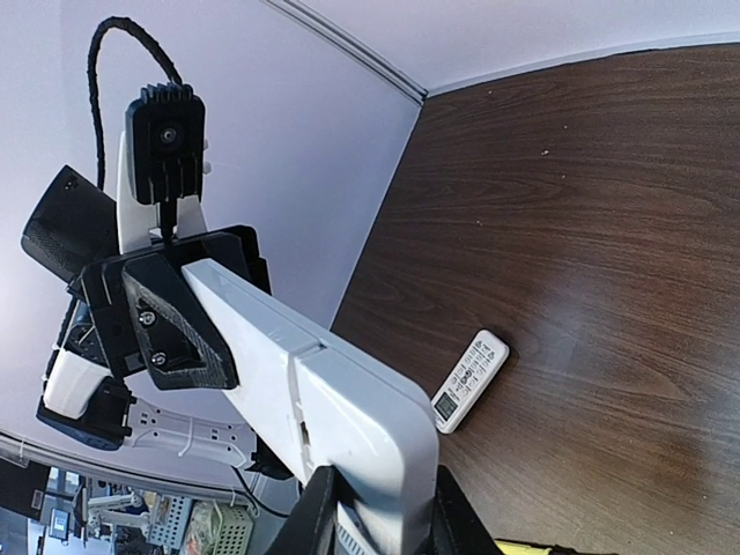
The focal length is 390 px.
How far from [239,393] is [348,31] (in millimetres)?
803

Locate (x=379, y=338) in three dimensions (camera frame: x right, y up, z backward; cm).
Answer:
(0.7, -10.3, -63.7)

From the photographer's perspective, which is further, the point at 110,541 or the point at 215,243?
the point at 110,541

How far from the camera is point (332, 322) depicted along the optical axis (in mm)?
772

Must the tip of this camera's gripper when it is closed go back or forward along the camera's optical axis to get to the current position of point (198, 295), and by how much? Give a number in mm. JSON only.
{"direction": "forward", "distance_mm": 50}

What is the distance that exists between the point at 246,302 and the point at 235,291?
1.2 centimetres

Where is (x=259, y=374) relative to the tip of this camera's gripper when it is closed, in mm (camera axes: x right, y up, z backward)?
(-36, 25, -19)

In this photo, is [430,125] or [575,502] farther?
[430,125]

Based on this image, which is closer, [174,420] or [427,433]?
[427,433]

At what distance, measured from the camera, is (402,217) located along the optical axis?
27.86 inches

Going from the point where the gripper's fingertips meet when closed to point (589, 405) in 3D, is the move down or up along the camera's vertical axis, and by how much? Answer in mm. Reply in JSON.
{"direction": "down", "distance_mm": 75}

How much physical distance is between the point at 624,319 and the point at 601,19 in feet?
1.39

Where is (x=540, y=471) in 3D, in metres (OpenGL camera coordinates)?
(0.171, -0.204, -0.348)

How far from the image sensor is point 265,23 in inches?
25.54

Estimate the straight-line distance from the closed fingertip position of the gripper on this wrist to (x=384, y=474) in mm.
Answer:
27

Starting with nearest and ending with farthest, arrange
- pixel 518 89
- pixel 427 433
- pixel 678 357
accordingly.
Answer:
pixel 427 433 < pixel 678 357 < pixel 518 89

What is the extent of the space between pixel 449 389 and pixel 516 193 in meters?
0.28

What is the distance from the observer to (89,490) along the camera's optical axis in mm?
621

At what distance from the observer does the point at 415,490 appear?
6.8 centimetres

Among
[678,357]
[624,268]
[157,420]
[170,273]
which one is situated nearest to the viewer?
[170,273]

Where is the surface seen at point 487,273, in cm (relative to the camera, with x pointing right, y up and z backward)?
(14.9, 0.2, -50.7)

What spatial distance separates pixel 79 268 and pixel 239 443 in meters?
0.40

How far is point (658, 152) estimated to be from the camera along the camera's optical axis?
0.35 m

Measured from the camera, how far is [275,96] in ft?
2.27

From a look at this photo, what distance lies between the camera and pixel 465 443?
435mm

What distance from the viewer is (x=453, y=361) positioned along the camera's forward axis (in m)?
0.50

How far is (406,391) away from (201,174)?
0.482 ft
